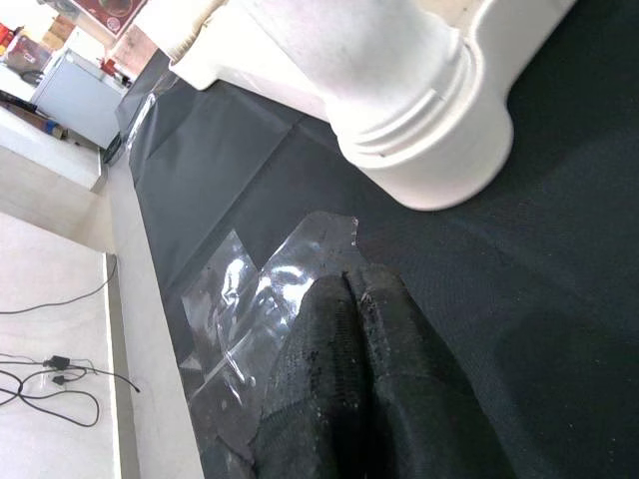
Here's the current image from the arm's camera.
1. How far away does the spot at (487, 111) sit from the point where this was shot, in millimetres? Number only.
128
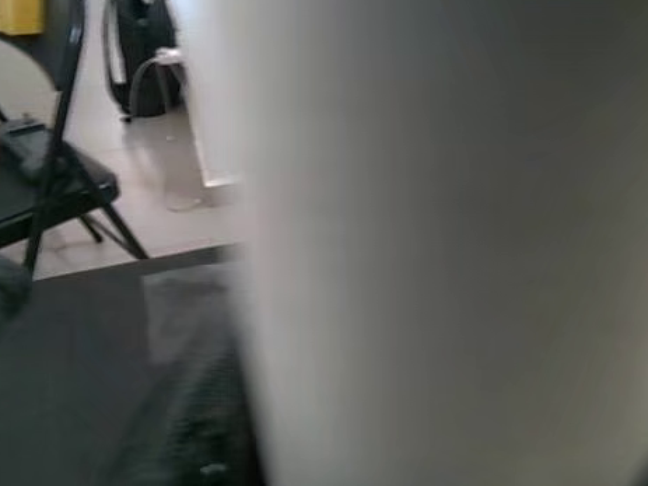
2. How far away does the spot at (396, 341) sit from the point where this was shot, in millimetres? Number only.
56
